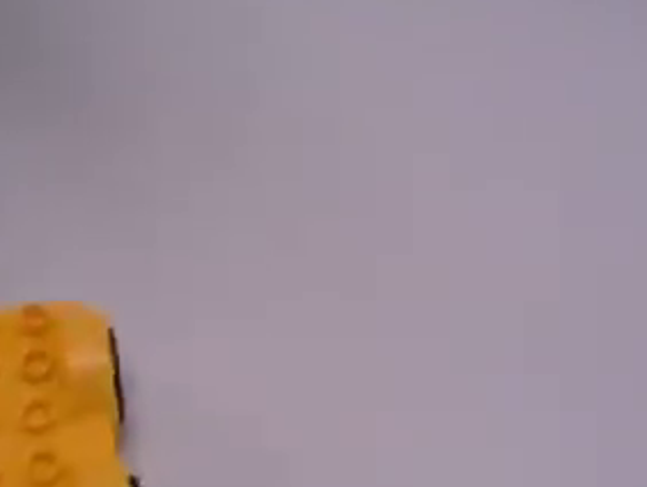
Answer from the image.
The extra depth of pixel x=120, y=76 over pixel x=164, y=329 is 9 centimetres.
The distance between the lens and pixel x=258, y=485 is 24 centimetres.
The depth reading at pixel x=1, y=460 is 21 centimetres.
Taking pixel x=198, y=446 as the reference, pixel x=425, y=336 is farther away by 4 centimetres.
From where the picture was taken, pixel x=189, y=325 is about 27 centimetres away.
